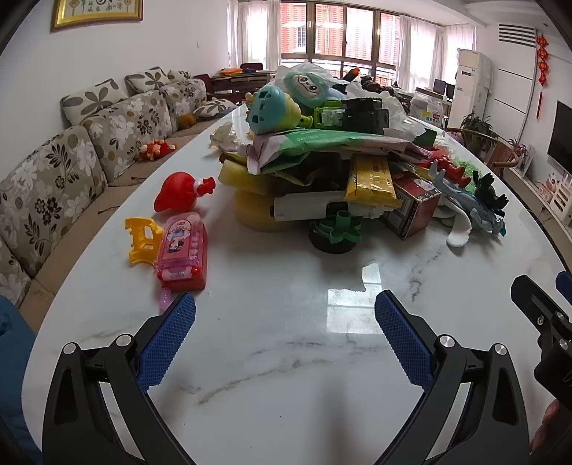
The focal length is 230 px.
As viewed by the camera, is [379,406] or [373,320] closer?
[379,406]

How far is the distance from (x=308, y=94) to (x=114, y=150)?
1.366 m

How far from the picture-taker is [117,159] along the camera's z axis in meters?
1.053

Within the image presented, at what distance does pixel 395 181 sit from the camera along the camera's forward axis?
0.201 m

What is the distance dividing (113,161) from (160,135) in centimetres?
53.9

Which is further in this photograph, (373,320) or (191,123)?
(191,123)

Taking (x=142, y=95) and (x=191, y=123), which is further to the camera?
(x=191, y=123)

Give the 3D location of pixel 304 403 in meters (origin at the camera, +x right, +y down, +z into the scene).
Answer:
(0.011, 0.102, 0.107)

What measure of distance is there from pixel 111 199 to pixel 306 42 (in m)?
4.095

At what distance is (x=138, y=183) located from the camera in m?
1.008

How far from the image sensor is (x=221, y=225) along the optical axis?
0.230 meters

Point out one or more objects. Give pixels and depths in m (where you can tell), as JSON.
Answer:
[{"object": "yellow packet", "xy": [373, 178], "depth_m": 0.177}, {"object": "red toy", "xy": [179, 191], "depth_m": 0.226}, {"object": "floral sofa", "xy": [65, 178]}, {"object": "pink toy case", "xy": [182, 251], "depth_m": 0.164}, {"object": "red box", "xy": [413, 203], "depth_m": 0.186}, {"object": "white marble table", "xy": [285, 324], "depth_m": 0.149}]

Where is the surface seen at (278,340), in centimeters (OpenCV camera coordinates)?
(-0.5, 7.3, 14.0)

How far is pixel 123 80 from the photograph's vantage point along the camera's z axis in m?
1.063

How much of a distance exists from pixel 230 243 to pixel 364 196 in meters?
0.128

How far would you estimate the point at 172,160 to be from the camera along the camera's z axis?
1.181ft

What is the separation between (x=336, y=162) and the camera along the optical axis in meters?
0.204

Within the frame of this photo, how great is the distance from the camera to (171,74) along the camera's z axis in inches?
59.48
